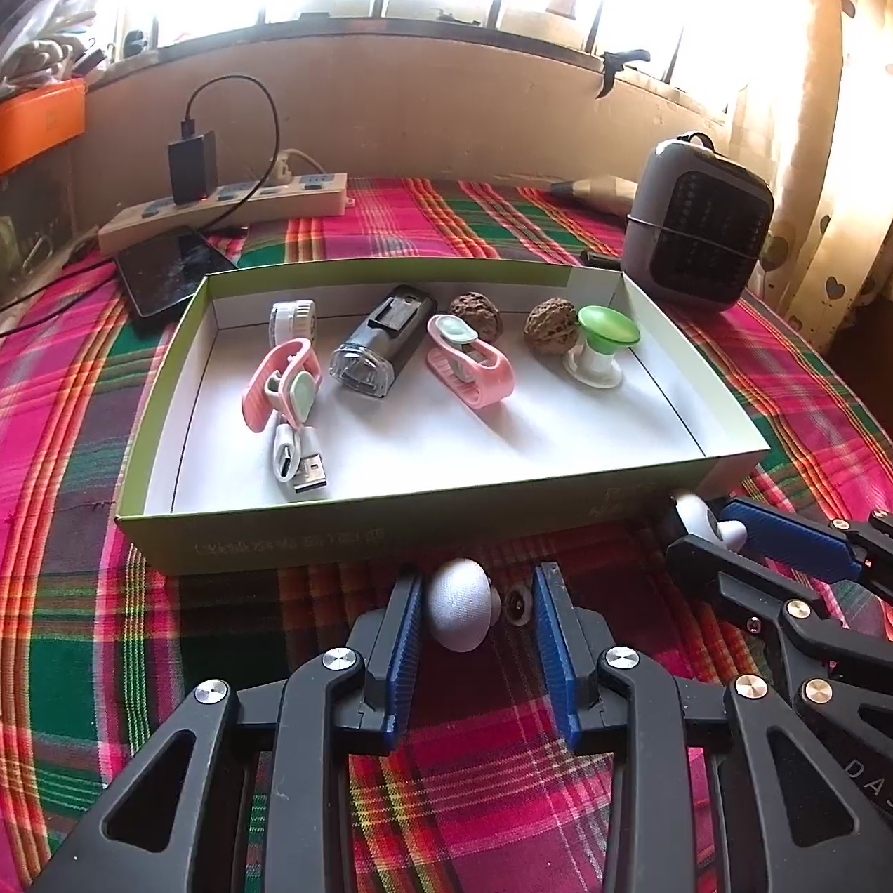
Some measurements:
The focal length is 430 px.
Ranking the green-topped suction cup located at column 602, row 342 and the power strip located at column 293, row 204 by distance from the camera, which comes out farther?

The power strip is farther.

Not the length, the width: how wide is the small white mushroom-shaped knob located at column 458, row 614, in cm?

That'd be about 2.0 cm.

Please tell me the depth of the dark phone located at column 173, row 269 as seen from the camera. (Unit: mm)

224 mm from the camera.

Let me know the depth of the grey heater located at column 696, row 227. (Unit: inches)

It's roughly 9.9 in from the lens.

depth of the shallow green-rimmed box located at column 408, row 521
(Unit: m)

Estimated at 0.123 m.

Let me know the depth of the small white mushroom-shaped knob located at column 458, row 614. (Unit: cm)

It's about 10.6 cm away.

